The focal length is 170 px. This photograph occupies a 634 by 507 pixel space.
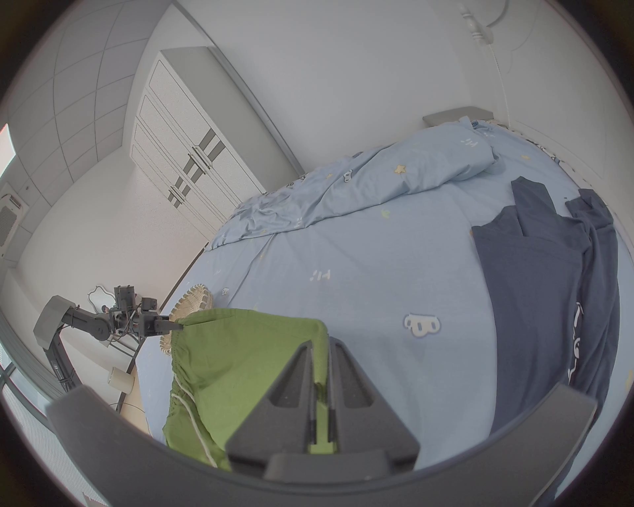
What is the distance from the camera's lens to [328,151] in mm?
1355

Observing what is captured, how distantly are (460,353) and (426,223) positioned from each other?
0.851 feet

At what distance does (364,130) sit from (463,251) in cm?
131.7

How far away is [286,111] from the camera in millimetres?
1169

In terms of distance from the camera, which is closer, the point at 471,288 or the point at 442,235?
the point at 471,288

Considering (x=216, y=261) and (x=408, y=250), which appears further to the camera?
(x=216, y=261)

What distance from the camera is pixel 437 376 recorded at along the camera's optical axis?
0.154 m

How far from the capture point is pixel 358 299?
29.4 cm

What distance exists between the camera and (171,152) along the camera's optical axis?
45.13 inches

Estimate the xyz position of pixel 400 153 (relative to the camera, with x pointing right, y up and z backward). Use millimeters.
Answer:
(259, 309, -449)

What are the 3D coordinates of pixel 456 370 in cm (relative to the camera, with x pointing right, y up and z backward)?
(17.1, -14.2, -14.5)

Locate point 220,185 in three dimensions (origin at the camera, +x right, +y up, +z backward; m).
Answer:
(-0.841, 0.601, -1.332)

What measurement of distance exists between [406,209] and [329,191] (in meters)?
0.261

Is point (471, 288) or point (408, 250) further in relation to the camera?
point (408, 250)

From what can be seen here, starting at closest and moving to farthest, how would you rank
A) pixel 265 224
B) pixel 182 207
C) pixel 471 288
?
pixel 471 288 < pixel 265 224 < pixel 182 207

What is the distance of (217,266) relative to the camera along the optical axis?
792 mm

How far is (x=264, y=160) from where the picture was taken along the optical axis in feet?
4.136

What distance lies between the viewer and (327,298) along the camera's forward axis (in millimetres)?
332

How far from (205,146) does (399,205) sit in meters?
1.439

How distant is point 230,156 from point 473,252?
1.435 metres

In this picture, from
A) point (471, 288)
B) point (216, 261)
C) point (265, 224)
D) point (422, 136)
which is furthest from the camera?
point (216, 261)

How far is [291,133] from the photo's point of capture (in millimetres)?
1316

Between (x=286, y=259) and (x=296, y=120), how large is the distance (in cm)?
134.7
